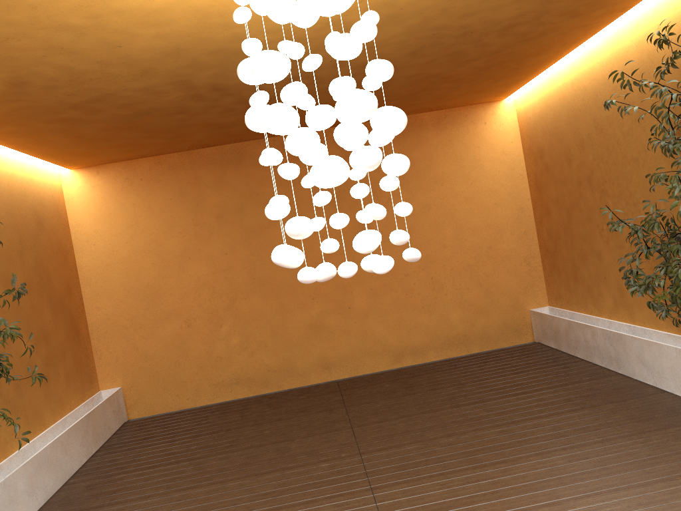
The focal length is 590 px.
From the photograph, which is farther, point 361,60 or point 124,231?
point 124,231

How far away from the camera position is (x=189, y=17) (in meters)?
3.27

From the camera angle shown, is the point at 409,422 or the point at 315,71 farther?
the point at 409,422

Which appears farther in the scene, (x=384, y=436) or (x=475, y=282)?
(x=475, y=282)

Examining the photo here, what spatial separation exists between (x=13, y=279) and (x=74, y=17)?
2227mm

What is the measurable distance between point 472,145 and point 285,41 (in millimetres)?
5042

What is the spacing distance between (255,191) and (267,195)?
0.46 ft

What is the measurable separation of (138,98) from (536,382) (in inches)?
169

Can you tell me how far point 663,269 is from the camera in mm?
4234

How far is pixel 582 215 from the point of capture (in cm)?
608

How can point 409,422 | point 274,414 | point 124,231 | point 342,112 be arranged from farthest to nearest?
point 124,231
point 274,414
point 409,422
point 342,112

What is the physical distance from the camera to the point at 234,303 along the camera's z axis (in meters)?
7.02

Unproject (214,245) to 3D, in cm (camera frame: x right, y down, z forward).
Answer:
(-149, -12, 699)

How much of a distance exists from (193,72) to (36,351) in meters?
3.12

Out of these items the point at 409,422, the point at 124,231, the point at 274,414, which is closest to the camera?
the point at 409,422

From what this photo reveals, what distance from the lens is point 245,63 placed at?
7.75 feet

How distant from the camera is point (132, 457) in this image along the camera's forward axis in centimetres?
543

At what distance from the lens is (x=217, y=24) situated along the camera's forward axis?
135 inches

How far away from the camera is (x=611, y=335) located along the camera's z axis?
17.8 ft

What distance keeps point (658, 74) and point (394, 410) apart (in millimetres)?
3539

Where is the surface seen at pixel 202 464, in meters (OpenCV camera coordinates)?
(-1.15, 1.73, 4.90)

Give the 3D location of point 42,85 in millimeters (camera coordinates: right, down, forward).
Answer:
(-1982, -1132, 3928)

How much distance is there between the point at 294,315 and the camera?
23.2 ft
